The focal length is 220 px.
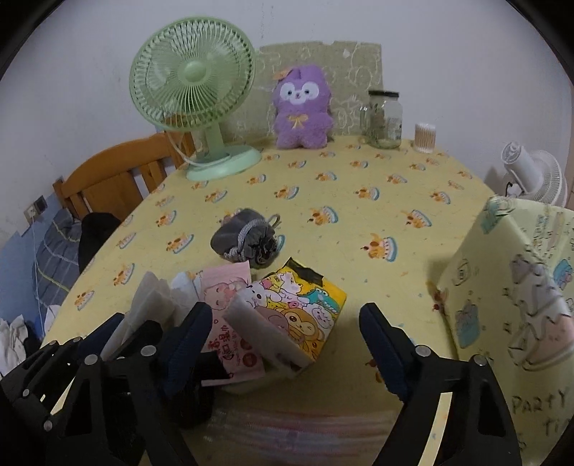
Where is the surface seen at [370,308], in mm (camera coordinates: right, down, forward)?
(42, 30, 101)

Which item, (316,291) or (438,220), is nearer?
(316,291)

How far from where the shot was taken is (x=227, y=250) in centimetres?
19.8

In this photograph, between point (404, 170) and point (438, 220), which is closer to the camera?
point (438, 220)

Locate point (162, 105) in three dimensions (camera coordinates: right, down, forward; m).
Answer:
(-0.193, -0.222, 0.257)

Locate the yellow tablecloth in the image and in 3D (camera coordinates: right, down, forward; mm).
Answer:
(358,222), at (84, -27, 241)

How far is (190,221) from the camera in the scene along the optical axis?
0.956ft

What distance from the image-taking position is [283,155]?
17.61 inches

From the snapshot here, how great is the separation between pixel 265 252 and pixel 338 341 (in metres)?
0.096

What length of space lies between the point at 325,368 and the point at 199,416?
0.285ft

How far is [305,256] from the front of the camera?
212 millimetres

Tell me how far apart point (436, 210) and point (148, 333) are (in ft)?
1.087

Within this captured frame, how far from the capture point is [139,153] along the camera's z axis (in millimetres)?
572

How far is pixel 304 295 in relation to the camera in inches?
5.00

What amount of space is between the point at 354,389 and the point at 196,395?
0.319 feet

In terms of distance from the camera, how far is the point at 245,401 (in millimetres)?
117

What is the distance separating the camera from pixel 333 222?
24.7cm

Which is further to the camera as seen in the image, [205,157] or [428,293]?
[205,157]
